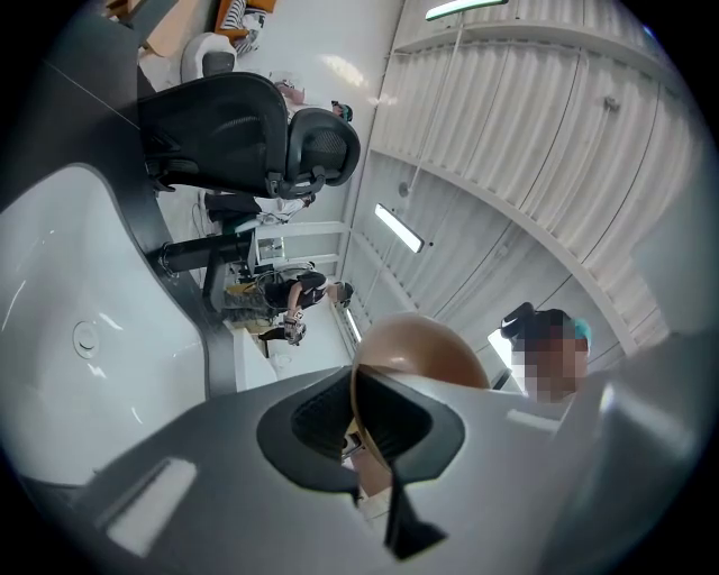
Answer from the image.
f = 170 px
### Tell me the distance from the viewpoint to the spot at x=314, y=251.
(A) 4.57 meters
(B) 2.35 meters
(A)

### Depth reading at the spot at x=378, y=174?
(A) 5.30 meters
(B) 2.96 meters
(B)

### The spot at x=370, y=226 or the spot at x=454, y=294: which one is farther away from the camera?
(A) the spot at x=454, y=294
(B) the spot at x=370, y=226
(B)

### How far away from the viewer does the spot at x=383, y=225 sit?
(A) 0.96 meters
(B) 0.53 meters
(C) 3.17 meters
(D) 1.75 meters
(C)

